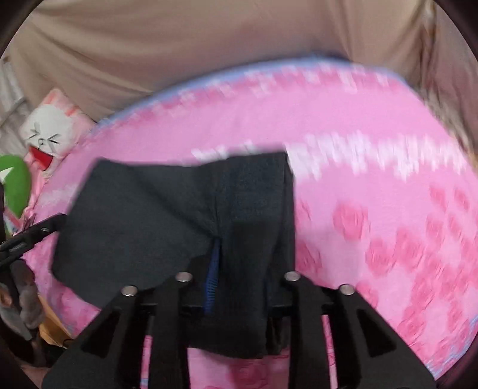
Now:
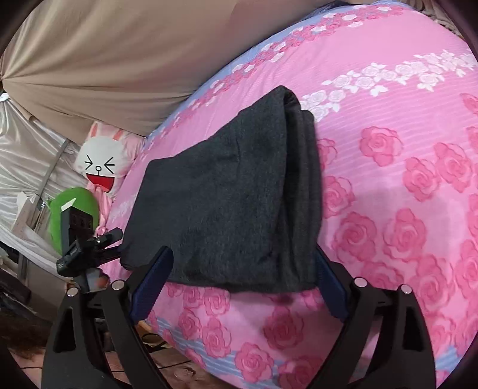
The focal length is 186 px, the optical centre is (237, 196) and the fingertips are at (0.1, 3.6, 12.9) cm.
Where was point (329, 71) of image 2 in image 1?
[316, 129]
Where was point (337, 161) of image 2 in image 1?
[309, 226]
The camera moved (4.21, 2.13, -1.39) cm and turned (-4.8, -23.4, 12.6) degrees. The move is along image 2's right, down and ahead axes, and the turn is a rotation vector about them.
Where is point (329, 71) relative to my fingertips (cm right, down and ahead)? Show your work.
In image 1: (316, 129)
Lens distortion: too large to triangulate
Depth ≈ 16.9 cm
Right of the camera ≈ 11.4 cm
Down from the camera ≈ -15.5 cm
From the fingertips = (right, down, depth) - fingertips = (11.4, -15.5, 16.9) - (0.1, 3.6, 12.9) = (11.3, -19.1, 4.0) cm
Between the fingers? no
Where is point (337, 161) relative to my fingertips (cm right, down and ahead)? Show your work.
In image 1: (309, 226)
Lens distortion: significant, but it mostly cancels in the depth
Without the rotation = (309, 226) rotated by (4.8, 23.4, -12.6) degrees = (424, 185)
Disparity in x = 424 - 337 = 87 px
Pixels from centre = 424 - 237 = 187 px
Depth = (focal length * move right - pixels from centre * move ahead) / disparity = (186 * 4.21 - 187 * (-1.39)) / 87 = (783.06 - (-259.93)) / 87 = 1042.99 / 87 = 12.0 cm
Right of the camera ≈ 7.4 cm
Down from the camera ≈ -2.6 cm
From the fingertips = (right, down, depth) - fingertips = (7.4, -2.6, 12.0) - (0.1, 3.6, 12.9) = (7.3, -6.2, -0.9) cm
Between the fingers? no
